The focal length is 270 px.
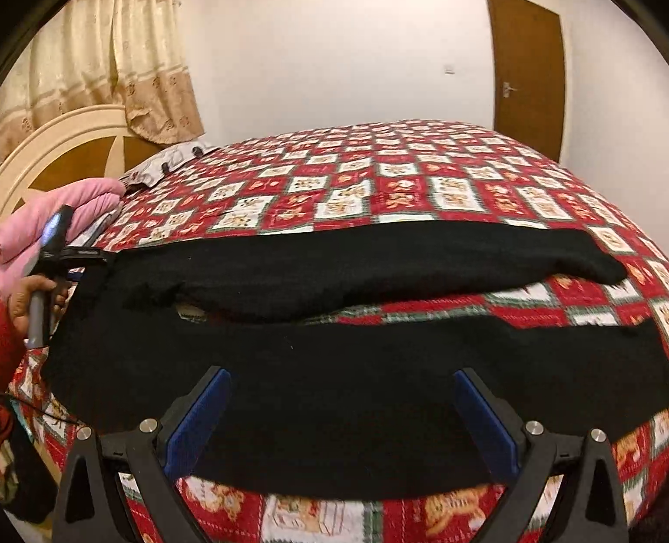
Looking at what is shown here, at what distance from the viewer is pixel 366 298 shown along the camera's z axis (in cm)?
23.5

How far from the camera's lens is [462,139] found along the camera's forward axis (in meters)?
0.81

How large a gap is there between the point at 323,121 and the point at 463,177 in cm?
189.9

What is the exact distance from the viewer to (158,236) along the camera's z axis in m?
0.46

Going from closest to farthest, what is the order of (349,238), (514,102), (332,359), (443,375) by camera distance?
(443,375) → (332,359) → (349,238) → (514,102)

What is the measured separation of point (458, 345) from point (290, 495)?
0.16 meters

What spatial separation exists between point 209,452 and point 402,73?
96.72 inches

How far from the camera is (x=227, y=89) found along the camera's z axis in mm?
1772

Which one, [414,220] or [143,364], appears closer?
[143,364]

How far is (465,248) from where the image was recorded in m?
0.27

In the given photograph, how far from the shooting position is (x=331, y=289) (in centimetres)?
24.0

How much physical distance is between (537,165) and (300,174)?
677mm

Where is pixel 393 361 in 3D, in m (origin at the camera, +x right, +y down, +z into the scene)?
(0.043, 0.065, 0.182)

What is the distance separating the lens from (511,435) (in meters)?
0.06

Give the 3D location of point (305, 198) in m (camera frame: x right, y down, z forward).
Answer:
(-0.054, -0.137, 0.482)

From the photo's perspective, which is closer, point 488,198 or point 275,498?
point 275,498

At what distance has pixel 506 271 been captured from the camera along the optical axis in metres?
0.23

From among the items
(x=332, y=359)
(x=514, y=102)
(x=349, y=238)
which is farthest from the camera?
(x=514, y=102)

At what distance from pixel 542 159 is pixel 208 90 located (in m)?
2.32

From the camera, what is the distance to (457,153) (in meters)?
0.67

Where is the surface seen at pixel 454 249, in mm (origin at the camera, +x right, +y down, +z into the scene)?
(132, -26, 275)

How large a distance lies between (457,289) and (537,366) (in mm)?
103

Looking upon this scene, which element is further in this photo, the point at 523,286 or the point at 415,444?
the point at 523,286
